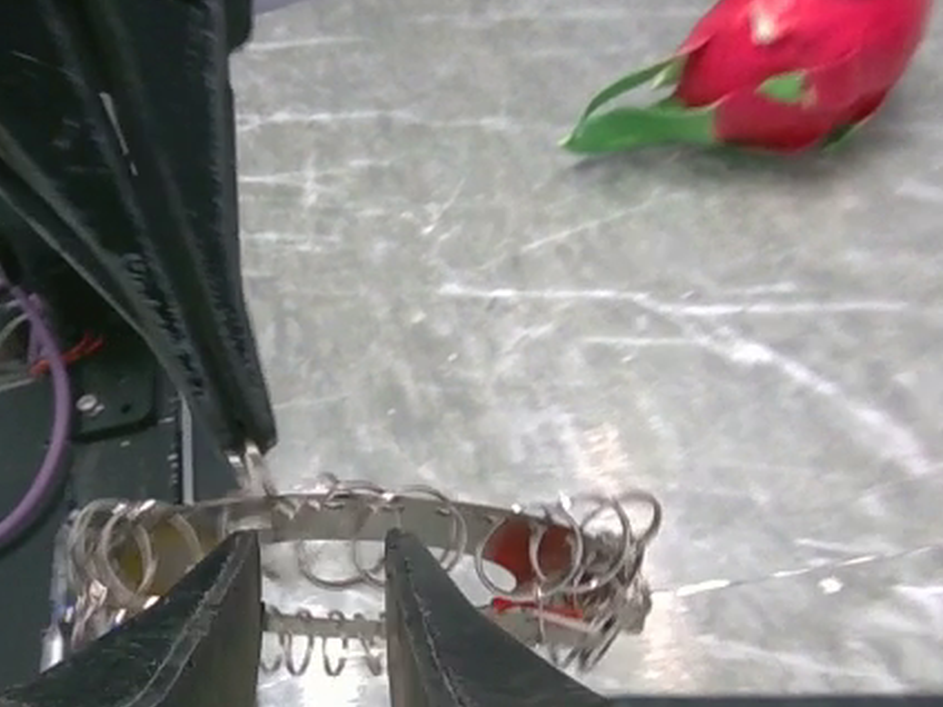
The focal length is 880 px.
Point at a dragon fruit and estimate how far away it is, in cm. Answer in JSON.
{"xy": [795, 56], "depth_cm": 42.0}
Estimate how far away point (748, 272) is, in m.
0.452
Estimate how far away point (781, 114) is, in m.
0.440
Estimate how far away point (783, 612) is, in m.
0.367
